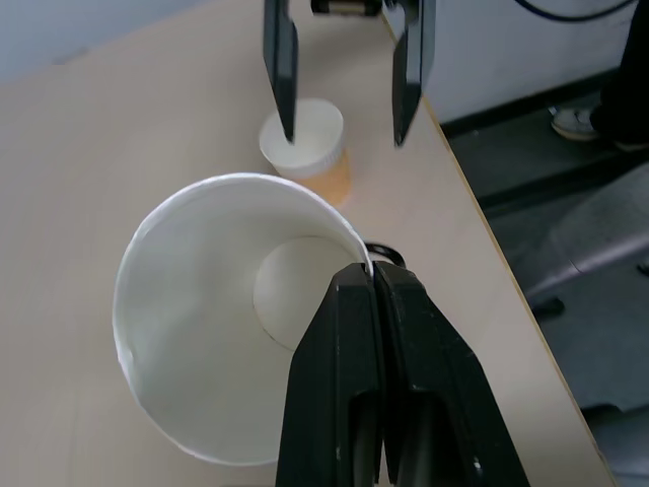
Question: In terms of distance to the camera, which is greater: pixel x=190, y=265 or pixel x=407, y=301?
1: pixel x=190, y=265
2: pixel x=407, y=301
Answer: 1

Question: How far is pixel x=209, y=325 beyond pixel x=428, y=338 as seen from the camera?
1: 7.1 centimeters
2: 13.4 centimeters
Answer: 1

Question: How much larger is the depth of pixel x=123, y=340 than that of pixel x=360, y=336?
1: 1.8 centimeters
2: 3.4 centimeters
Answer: 2

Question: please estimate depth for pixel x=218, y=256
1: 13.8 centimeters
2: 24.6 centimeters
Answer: 1

